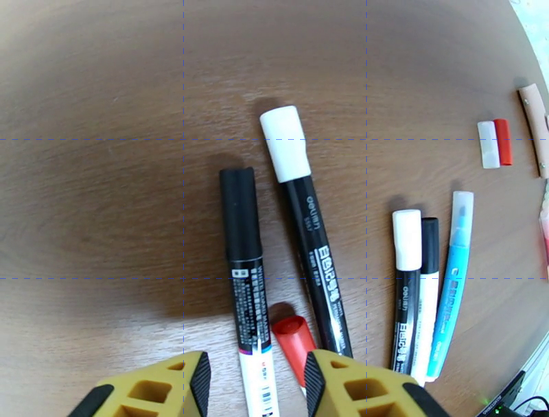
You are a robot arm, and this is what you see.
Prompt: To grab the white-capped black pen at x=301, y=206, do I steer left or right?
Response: Right

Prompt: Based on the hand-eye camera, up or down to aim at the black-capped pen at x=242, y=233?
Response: Up

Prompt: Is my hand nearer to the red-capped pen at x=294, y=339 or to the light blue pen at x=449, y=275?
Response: The red-capped pen

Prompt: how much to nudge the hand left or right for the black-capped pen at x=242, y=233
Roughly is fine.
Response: 1cm left

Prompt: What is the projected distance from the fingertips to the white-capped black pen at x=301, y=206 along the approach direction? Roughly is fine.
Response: Approx. 5cm

